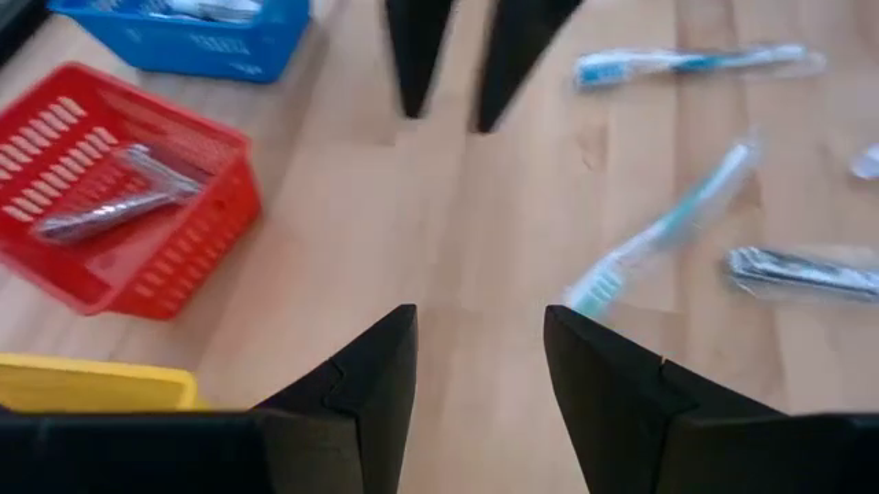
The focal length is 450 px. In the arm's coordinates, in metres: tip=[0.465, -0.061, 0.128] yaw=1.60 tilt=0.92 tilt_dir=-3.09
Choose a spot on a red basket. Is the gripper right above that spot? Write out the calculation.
Red basket: pixel (132, 272)
Where the gripper would land: (473, 431)
Offset right in the image ≈ -0.156 m
Offset up in the image ≈ 0.059 m
Image right, in the arm's axes = (cos(yaw), sin(yaw)) = (cos(1.60), sin(1.60)) = (-0.029, 1.000)
Image up, in the arm's axes = (-sin(yaw), cos(yaw)) = (-1.000, -0.029)
Move = offset right × image right + offset up × image up = -0.156 × (-0.029, 1.000) + 0.059 × (-1.000, -0.029) = (-0.054, -0.158) m
New position = tip + move = (0.465, -0.061) + (-0.054, -0.158) = (0.411, -0.219) m
Length of the move = √((-0.054)² + (-0.158)²) = 0.167 m
Lined up (within 0.02 m)? 0.167 ≥ 0.02, so no
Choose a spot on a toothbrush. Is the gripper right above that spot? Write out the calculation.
Toothbrush: pixel (606, 69)
Where the gripper would land: (473, 431)
Offset right in the image ≈ 0.101 m
Offset up in the image ≈ 0.230 m
Image right, in the arm's axes = (cos(yaw), sin(yaw)) = (cos(1.60), sin(1.60)) = (-0.029, 1.000)
Image up, in the arm's axes = (-sin(yaw), cos(yaw)) = (-1.000, -0.029)
Move = offset right × image right + offset up × image up = 0.101 × (-0.029, 1.000) + 0.230 × (-1.000, -0.029) = (-0.233, 0.094) m
New position = tip + move = (0.465, -0.061) + (-0.233, 0.094) = (0.232, 0.033) m
Length of the move = √((-0.233)² + 0.094²) = 0.251 m
Lined up (within 0.02 m)? 0.251 ≥ 0.02, so no
